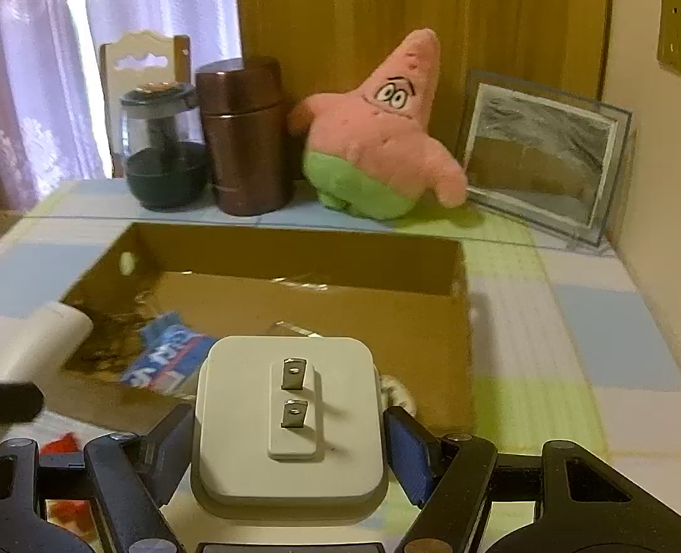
Would the point at (432, 506) be more than 4cm from the camera in this shot? Answer in JSON.
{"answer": true}

Would the point at (188, 198) be more than 31cm from the camera in this shot? Answer in JSON.
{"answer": true}

Would the point at (497, 399) be more than 20cm from the camera in this shot? Answer in JSON.
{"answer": true}

Would the point at (598, 391) be more than 90cm from the camera in this shot? Answer in JSON.
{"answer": false}

Would the point at (61, 130) be more than 100cm from the camera in this shot? Answer in JSON.
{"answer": true}

Would the point at (28, 231) be more than 81cm from the camera in this shot? Answer in JSON.
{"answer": false}

Estimate depth: the point at (497, 24). (Unit: centimetres) Answer in JSON.
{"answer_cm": 52.7}

Please determine how far apart the point at (497, 24) and the point at (188, 198) are. (Unit: centimetres) Answer in JSON.
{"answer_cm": 47.9}

